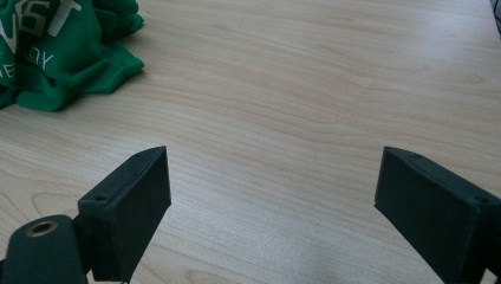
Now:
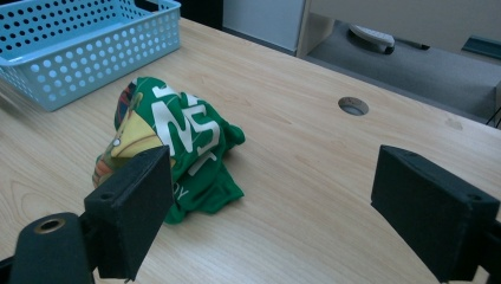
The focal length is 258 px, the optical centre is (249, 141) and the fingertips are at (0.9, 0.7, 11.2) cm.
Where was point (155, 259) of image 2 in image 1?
[39, 151]
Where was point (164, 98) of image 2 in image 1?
out of view
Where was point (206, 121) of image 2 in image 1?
out of view
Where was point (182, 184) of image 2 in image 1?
[43, 48]
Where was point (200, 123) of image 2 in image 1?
out of view
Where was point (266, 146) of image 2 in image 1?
[177, 22]
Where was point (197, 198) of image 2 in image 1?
[77, 71]
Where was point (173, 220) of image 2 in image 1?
[50, 102]
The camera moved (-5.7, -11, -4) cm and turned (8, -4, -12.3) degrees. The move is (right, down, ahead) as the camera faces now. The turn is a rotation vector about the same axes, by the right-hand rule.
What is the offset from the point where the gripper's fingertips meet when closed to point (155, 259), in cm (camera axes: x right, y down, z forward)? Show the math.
In image 1: (39, 151)
Lens distortion: small
Without the rotation = (39, 151) rotated by (-8, 4, 12.3) degrees = (65, 144)
Disparity in y = 144 - 259 = -115 px
Pixels from centre = 144 - 141 = 3 px
Depth = (focal length · move down - pixels from centre · move ahead) / disparity = (258 · (-11) - 3 · (-4)) / (-115) = (-2838 - (-12)) / (-115) = -2826 / (-115) = 24.6 cm
Right of the camera ≈ -9.1 cm
Down from the camera ≈ 11.4 cm
Offset = (right, down, depth) - fingertips = (-9.1, 11.4, 24.6) - (0.9, 0.7, 11.2) = (-10.0, 10.7, 13.4) cm
If I closed now, would that point be between the fingertips? no
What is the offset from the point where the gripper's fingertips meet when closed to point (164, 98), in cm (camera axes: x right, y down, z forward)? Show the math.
In image 1: out of view, so can't triangulate
Depth by eye ≈ 21.0 cm
Right of the camera = (x - centre x) · depth / focal length = (164 - 249) · 21.0 / 258 = -6.9 cm
Down from the camera = (y - centre y) · depth / focal length = (98 - 141) · 21.0 / 258 = -3.5 cm
Offset = (right, down, depth) - fingertips = (-6.9, -3.5, 21.0) - (0.9, 0.7, 11.2) = (-7.8, -4.2, 9.8) cm
If I closed now, would that point be between the fingertips? no
